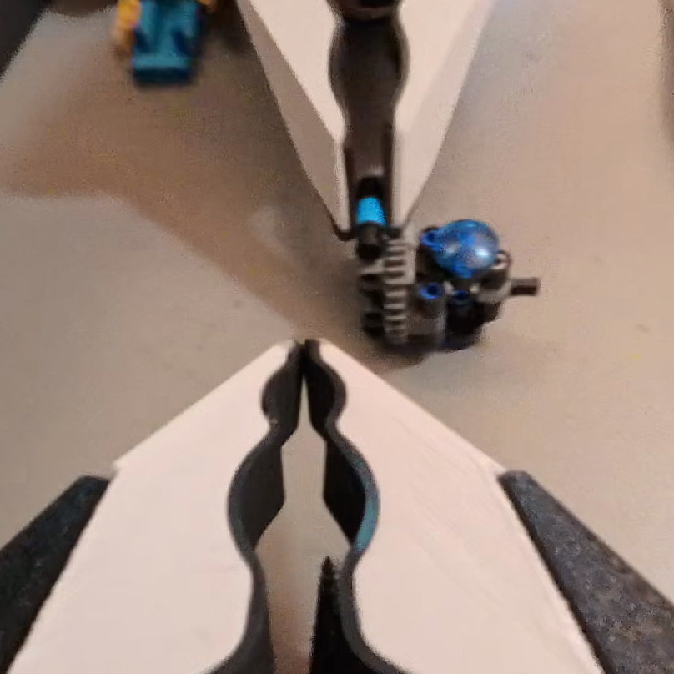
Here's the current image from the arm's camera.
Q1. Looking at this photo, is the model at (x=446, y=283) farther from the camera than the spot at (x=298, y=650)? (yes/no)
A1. yes

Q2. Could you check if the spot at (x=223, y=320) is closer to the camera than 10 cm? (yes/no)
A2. no

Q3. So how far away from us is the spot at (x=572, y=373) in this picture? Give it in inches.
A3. 7.6 in

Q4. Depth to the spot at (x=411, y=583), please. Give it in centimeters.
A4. 7.6 cm

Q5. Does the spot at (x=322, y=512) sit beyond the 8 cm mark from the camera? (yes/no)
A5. yes

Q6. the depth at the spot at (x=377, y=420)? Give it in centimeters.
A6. 10.7 cm

